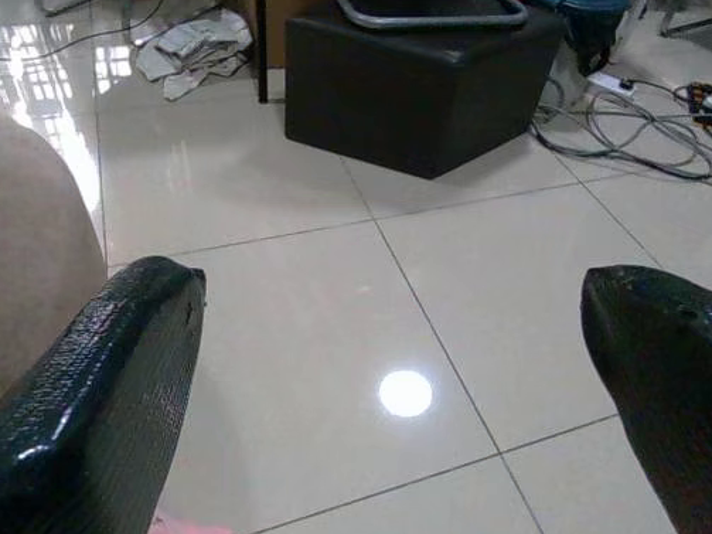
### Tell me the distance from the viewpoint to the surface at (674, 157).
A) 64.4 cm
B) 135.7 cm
B) 135.7 cm

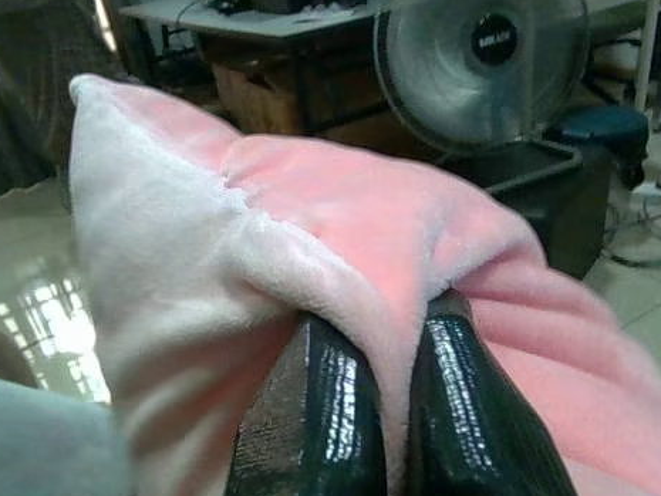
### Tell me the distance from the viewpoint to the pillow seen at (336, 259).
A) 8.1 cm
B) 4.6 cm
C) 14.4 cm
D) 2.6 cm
A) 8.1 cm

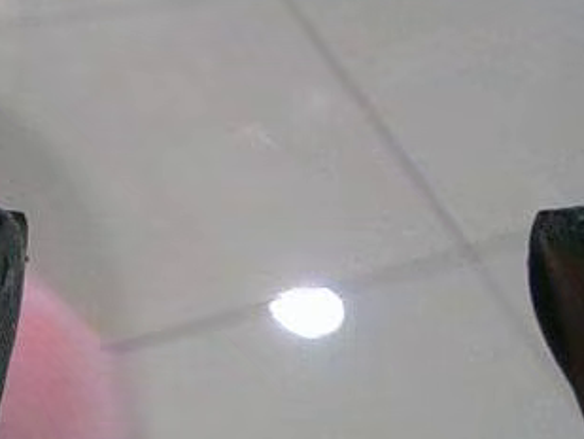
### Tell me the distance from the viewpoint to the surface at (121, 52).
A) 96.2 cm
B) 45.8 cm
A) 96.2 cm

